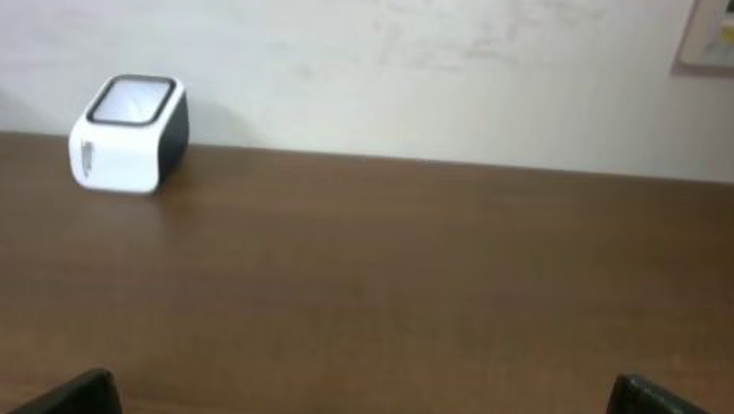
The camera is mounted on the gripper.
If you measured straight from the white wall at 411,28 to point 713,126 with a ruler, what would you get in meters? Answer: 0.389 m.
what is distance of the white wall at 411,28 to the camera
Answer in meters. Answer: 0.572 m.
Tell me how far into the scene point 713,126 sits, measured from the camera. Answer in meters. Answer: 0.616 m.
